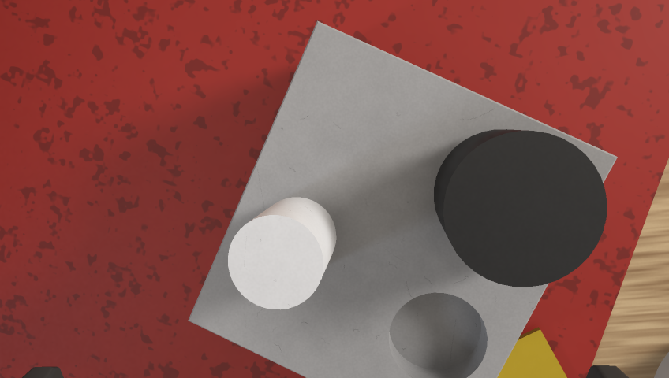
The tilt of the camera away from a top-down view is 9°.
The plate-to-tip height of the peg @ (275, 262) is 1.4 inches.
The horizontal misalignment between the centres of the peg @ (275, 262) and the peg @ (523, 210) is 2.6 inches.
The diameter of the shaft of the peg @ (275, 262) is 1.0 inches.
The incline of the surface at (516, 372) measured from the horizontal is 0°.
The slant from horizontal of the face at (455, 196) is 0°.
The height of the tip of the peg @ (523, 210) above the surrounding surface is 1.2 inches.
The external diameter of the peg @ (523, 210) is 1.6 inches.
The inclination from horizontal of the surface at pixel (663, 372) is 87°.
